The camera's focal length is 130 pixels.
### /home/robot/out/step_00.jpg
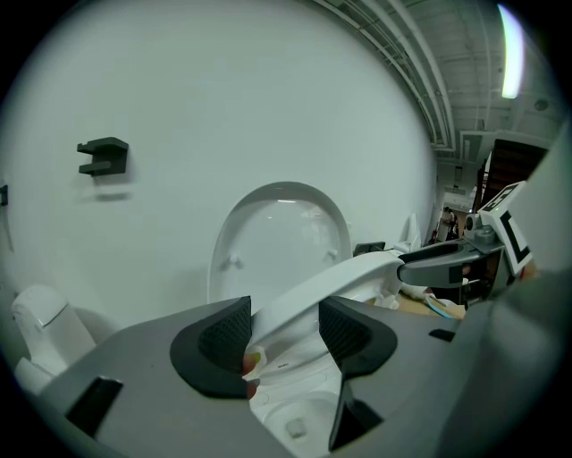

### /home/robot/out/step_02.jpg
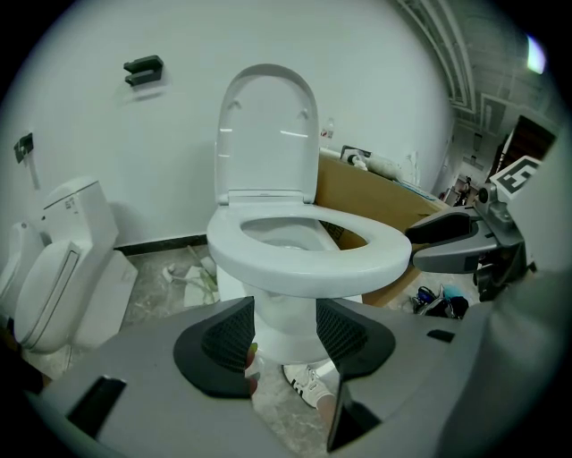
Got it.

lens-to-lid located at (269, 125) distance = 41.6 cm
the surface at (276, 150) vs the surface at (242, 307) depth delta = 39.0 cm
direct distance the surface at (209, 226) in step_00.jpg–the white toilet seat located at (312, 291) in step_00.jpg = 45.0 cm
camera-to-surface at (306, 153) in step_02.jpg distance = 49.3 cm
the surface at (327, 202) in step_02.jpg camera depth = 53.0 cm
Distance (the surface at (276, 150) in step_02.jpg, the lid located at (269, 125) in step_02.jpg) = 9.7 cm
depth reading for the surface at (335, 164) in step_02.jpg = 46.3 cm
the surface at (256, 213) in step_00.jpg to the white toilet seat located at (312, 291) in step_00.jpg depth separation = 18.6 cm
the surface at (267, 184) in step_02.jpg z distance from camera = 51.2 cm
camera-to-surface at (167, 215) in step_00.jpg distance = 35.9 cm
